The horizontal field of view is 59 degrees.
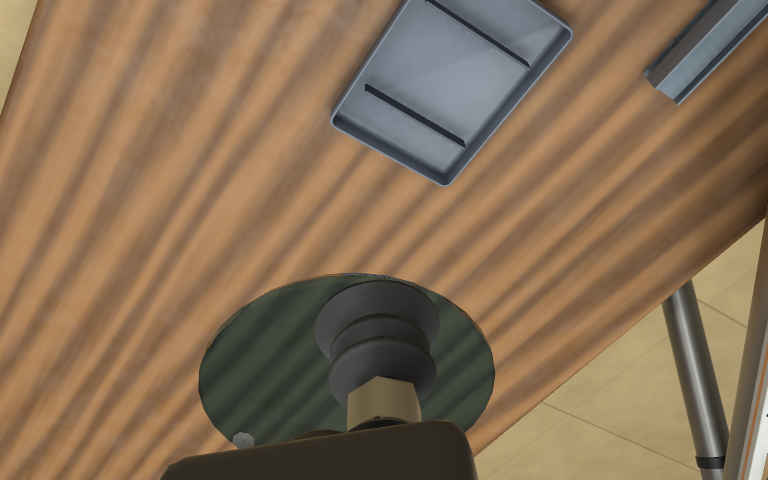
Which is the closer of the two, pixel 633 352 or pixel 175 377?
pixel 175 377

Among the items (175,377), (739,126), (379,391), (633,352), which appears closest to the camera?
(379,391)

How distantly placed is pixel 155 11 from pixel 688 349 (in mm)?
866

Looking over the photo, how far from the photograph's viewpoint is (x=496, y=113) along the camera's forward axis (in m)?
0.743

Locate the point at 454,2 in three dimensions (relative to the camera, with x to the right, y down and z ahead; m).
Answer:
(0.070, -0.237, 0.671)

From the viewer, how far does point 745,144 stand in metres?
0.781

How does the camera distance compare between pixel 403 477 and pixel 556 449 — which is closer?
pixel 403 477

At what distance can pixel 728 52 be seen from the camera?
0.668 m

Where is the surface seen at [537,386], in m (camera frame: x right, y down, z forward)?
(0.238, 0.227, 1.043)

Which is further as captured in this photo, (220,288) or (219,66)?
(220,288)

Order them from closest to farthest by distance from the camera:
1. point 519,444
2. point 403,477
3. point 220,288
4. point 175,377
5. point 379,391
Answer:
point 403,477 < point 379,391 < point 220,288 < point 175,377 < point 519,444

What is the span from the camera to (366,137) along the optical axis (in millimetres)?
748

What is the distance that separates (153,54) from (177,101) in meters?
0.056

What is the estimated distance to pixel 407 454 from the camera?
0.204ft

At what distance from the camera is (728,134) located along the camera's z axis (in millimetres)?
773

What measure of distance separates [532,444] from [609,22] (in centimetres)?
197.5

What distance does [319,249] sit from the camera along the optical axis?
868mm

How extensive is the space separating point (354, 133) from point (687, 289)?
0.611 meters

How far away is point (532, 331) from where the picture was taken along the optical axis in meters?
0.967

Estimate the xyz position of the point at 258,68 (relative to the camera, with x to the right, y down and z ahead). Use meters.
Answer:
(-0.133, -0.182, 0.714)

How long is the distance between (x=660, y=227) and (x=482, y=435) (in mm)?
469

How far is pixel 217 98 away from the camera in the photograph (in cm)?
73.5

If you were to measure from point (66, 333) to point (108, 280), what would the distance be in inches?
5.12
